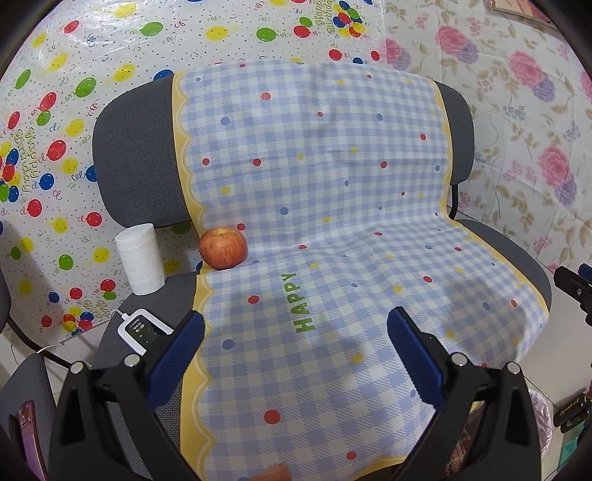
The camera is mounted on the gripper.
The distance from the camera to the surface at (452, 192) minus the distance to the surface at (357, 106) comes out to 14 centimeters.
